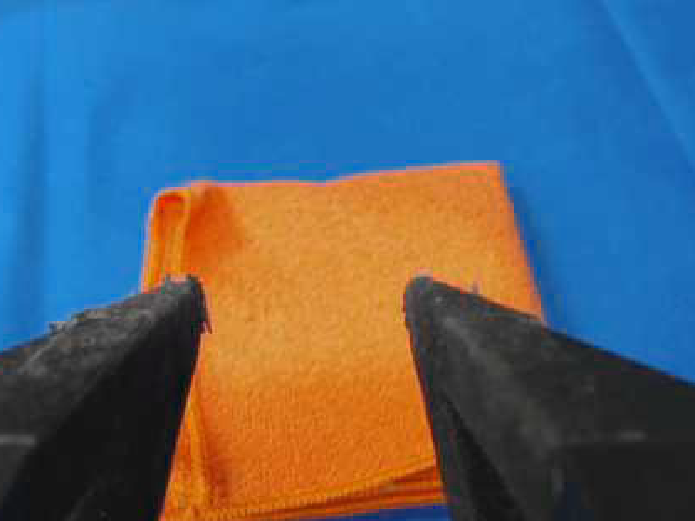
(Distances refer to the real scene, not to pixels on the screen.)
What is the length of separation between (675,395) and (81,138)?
42.3cm

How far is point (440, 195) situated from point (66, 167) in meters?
0.167

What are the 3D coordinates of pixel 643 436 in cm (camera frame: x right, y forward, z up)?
(2.3, 8.7, -1.4)

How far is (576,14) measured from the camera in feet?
1.736

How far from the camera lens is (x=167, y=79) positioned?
0.513 m

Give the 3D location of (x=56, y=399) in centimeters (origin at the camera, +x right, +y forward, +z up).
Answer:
(-2.7, 9.9, -1.3)

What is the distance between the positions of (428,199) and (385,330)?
0.064 m

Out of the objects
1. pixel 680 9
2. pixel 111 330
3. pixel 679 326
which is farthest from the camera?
pixel 680 9

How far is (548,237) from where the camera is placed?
43.2cm

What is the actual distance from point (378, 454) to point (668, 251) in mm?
147

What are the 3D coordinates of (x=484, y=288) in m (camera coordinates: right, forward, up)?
(0.050, 0.397, -0.010)

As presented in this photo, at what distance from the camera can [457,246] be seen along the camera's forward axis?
1.349 feet

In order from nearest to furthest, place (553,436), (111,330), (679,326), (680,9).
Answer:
(553,436) → (111,330) → (679,326) → (680,9)

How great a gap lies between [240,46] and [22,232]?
0.481 ft

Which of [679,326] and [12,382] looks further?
[679,326]

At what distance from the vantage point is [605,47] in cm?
51.1

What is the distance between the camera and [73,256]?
437mm

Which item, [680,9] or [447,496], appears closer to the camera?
[447,496]

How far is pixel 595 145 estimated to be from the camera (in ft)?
1.527

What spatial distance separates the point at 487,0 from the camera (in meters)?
0.541

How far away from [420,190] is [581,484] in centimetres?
35.4

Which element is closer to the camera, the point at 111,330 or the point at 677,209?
the point at 111,330

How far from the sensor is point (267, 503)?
0.343m
